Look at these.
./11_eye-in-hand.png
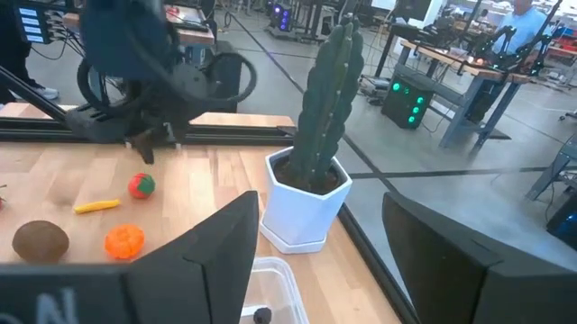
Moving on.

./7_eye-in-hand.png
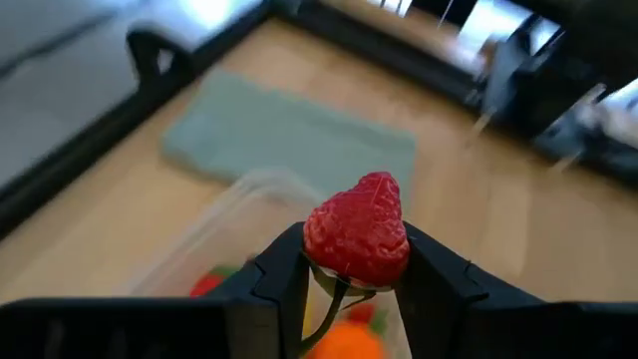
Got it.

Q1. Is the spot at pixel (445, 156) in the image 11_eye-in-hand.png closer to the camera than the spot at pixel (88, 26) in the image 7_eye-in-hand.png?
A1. no

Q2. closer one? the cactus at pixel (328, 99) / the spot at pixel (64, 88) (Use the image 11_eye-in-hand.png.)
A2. the cactus at pixel (328, 99)

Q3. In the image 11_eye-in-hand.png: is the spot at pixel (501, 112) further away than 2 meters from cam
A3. yes

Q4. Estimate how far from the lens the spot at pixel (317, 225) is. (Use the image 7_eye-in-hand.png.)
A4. 0.09 meters

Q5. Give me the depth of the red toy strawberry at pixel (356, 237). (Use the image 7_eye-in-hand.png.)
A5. 0.08 meters

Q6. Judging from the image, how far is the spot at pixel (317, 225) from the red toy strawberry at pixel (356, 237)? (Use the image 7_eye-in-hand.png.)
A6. 0.01 meters

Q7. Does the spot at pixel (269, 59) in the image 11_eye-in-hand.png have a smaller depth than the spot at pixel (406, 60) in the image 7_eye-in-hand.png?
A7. no

